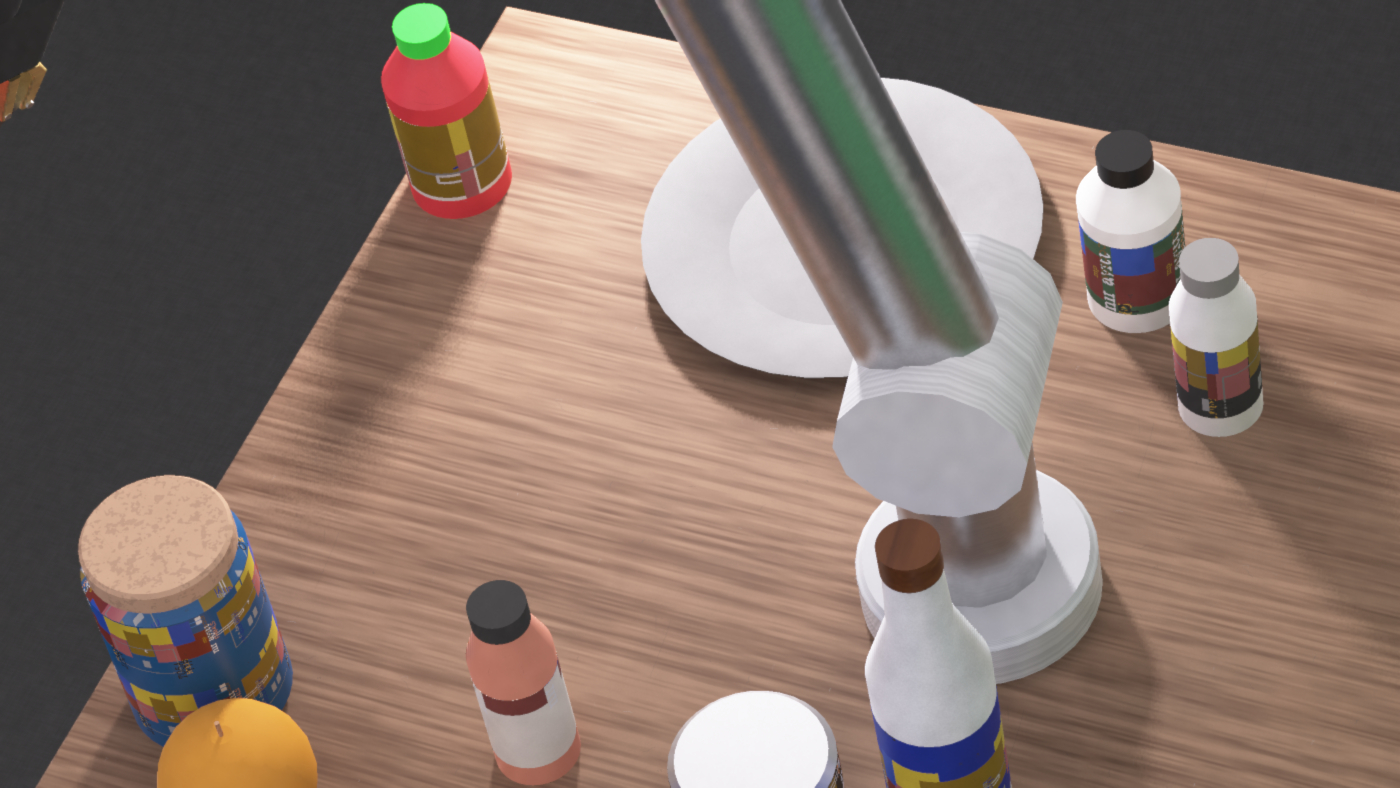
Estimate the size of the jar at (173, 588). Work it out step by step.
True span ≈ 11.8 cm
Endpoints: (137, 482), (213, 701)
Span in the image = √((213 - 137)² + (701 - 482)²) = 232 px
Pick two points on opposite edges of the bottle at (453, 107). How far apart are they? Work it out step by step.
True span ≈ 5.7 cm
Endpoints: (393, 123), (492, 97)
Span in the image = √((492 - 393)² + (123 - 97)²) = 102 px
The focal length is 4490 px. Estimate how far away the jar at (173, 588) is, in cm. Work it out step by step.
Depth = focal length × true span / span in the image = 4490 × 11.8 / 232 = 228.4 cm
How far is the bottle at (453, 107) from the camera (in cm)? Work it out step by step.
Depth = focal length × true span / span in the image = 4490 × 5.7 / 102 = 250.9 cm
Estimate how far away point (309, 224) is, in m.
3.839
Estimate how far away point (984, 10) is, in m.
3.890
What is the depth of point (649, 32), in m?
3.931
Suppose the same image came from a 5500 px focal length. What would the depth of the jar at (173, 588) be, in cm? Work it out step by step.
Depth = focal length × true span / span in the image = 5500 × 11.8 / 232 = 279.7 cm
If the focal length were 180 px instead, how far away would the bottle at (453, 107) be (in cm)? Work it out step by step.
Depth = focal length × true span / span in the image = 180 × 5.7 / 102 = 10.1 cm
